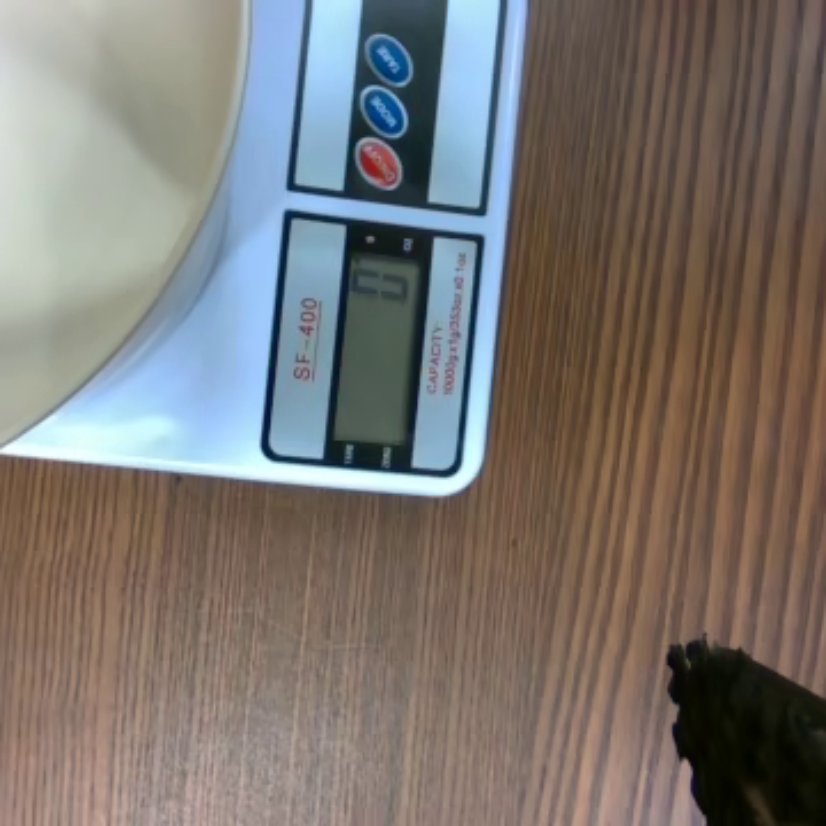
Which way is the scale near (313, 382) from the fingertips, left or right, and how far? Left: 0.009 m.
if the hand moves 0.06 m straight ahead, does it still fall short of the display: Yes.
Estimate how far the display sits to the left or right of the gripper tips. Right: 0.008 m.
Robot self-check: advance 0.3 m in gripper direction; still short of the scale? No.
